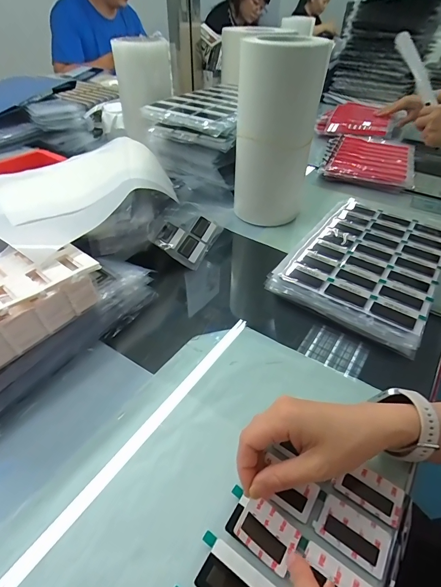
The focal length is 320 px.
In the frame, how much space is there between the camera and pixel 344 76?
1380 millimetres

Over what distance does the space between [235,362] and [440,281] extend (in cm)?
32.8

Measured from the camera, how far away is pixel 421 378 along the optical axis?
458 mm

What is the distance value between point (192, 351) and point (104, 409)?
0.12 metres

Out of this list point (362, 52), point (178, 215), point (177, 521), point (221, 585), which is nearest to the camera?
point (221, 585)

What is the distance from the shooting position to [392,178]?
0.74 meters

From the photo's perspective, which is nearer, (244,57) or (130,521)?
(130,521)

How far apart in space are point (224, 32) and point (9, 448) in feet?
3.21

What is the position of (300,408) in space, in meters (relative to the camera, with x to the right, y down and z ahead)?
(0.066, 0.095, 0.263)

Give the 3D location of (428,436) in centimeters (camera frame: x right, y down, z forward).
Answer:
(17.6, 12.1, 27.0)

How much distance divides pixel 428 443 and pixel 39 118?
911 mm

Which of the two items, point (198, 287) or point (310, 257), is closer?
point (310, 257)

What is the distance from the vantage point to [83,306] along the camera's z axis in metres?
0.37

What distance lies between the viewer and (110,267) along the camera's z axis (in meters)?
0.44

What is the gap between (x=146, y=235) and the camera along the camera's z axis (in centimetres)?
50.0

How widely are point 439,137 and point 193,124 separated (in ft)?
1.93

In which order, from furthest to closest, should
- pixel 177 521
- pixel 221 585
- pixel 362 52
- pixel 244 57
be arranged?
pixel 362 52
pixel 244 57
pixel 177 521
pixel 221 585

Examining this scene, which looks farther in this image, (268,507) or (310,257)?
(310,257)

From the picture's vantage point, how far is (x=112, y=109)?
34.38 inches

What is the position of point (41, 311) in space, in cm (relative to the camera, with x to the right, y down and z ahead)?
(-18.6, 1.8, 33.2)

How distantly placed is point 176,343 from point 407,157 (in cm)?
107.9

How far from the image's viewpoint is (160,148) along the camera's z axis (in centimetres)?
67.9

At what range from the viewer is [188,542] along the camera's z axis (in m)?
0.26
